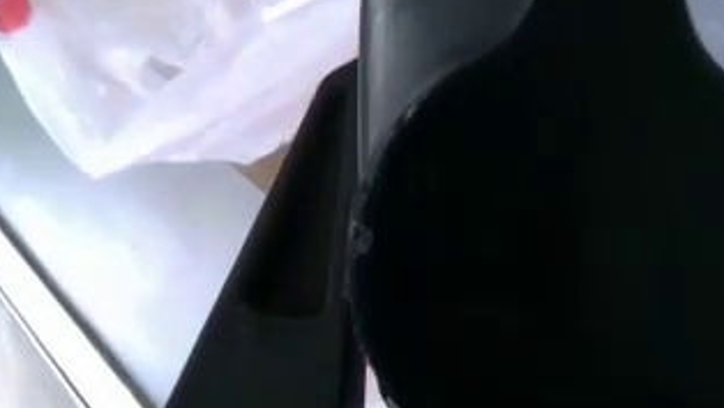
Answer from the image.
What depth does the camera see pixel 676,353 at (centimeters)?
about 6.2 centimeters
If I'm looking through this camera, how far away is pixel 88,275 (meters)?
about 2.070 meters
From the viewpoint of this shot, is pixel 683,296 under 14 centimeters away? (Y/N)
Y
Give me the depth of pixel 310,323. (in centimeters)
about 8.6 centimeters
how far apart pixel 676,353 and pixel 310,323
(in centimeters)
about 3.9 centimeters
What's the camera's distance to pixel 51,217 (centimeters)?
about 215.6 centimeters
